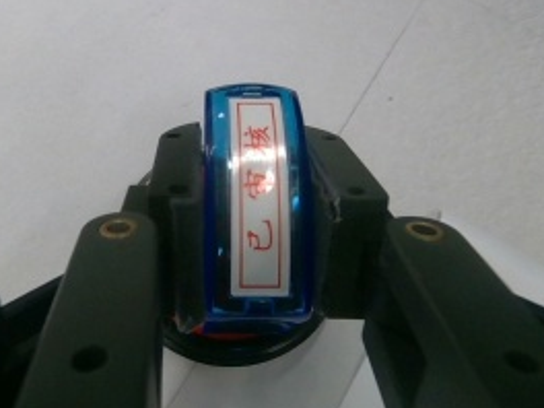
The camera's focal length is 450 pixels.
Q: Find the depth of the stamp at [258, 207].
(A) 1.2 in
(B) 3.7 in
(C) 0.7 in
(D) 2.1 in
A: (B) 3.7 in
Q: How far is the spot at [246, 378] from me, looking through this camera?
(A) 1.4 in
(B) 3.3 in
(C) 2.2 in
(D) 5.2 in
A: (D) 5.2 in
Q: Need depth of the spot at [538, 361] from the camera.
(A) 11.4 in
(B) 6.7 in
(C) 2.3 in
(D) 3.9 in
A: (C) 2.3 in
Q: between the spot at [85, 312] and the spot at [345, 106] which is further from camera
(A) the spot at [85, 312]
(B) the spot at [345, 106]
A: (B) the spot at [345, 106]
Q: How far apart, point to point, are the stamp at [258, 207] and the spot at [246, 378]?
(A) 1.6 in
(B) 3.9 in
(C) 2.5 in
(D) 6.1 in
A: (C) 2.5 in
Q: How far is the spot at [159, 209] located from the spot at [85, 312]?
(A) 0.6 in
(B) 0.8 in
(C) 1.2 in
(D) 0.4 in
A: (C) 1.2 in
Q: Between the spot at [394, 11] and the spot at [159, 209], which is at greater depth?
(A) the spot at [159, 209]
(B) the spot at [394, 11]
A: (B) the spot at [394, 11]
